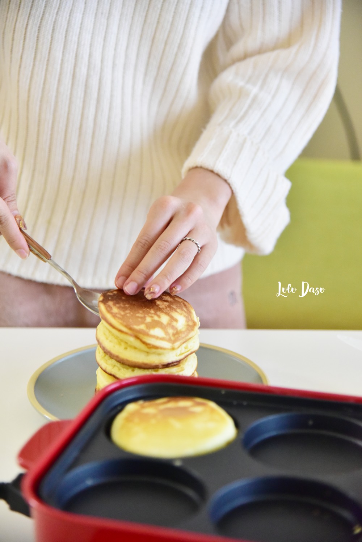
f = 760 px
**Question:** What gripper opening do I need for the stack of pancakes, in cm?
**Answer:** 9.5 cm.

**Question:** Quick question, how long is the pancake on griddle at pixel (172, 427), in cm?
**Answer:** 8.3 cm.

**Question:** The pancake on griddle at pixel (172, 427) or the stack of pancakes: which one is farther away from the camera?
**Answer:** The stack of pancakes.

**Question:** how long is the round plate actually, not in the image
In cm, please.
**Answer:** 24.4 cm.

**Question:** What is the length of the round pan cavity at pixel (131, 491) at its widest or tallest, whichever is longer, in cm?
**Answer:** 9.3 cm.

